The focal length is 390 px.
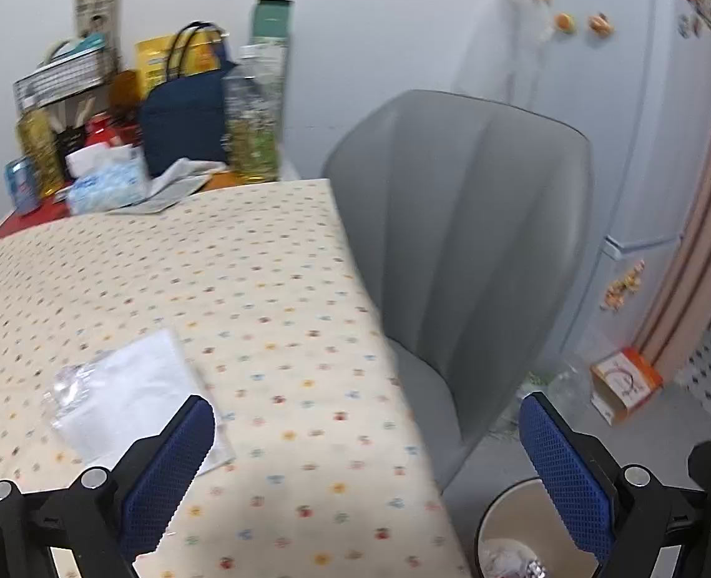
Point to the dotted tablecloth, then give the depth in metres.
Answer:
[253, 328], 0.324 metres

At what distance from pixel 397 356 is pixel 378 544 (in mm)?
540

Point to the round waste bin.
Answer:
(496, 522)

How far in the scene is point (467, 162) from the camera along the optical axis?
1.909 ft

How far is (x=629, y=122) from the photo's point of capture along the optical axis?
0.675 metres

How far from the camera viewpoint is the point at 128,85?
72.0 centimetres

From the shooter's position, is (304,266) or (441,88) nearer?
(304,266)

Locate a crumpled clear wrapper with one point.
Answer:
(72, 387)

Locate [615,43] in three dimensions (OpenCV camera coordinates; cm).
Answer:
(62.2, -59.6, 62.4)

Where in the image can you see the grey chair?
(465, 241)

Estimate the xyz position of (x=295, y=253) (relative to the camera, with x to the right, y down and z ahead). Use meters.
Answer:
(-0.067, -0.040, 0.428)

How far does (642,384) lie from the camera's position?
1.030 m

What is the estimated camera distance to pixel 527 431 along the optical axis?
0.101 m

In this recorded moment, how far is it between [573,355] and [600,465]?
1138 millimetres

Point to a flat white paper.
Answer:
(140, 397)

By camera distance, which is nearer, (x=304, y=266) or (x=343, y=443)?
(x=343, y=443)

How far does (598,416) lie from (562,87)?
104.3cm

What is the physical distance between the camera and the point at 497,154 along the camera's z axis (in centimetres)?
53.4

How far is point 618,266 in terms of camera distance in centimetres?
84.4

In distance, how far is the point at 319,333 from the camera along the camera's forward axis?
0.322 metres

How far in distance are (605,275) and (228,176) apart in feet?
3.061

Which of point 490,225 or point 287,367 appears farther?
point 490,225
